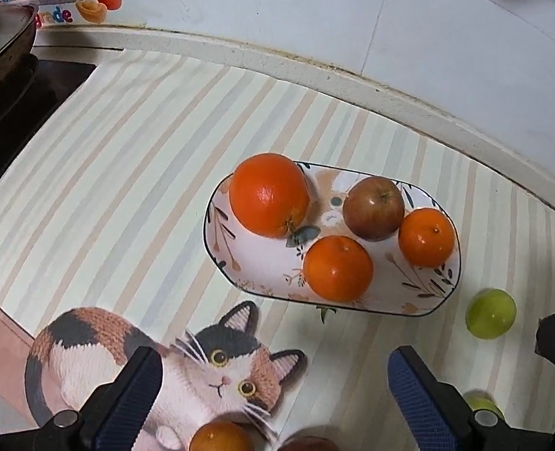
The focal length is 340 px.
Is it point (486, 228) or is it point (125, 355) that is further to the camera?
point (486, 228)

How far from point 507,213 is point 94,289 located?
537 mm

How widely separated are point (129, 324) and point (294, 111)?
13.34 inches

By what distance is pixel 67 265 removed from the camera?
322 millimetres

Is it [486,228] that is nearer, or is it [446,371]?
[446,371]

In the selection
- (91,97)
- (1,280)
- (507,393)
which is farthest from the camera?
(91,97)

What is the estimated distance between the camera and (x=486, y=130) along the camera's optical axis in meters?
0.401

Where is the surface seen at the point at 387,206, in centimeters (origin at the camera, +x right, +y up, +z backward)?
(10.4, 1.9, -30.5)

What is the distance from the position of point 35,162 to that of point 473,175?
629mm

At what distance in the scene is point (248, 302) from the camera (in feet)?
1.048

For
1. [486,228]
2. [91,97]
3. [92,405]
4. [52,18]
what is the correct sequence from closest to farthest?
1. [92,405]
2. [486,228]
3. [91,97]
4. [52,18]

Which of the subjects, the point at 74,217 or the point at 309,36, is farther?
the point at 309,36

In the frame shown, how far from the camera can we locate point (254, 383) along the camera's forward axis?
0.929 ft

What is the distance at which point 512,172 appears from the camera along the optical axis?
1.371ft

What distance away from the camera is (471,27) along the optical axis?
29.3cm

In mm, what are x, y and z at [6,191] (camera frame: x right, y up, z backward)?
(-386, 60, -363)

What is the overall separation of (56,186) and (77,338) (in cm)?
20.7

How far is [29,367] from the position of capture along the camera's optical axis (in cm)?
26.4

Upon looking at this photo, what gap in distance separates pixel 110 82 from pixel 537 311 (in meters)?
0.718

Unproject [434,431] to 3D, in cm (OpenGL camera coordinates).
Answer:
(4.3, -5.5, -7.1)

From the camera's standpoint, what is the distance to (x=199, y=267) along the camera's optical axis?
0.333 meters

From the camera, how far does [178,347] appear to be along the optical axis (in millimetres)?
294

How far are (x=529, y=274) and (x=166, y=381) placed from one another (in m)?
0.460
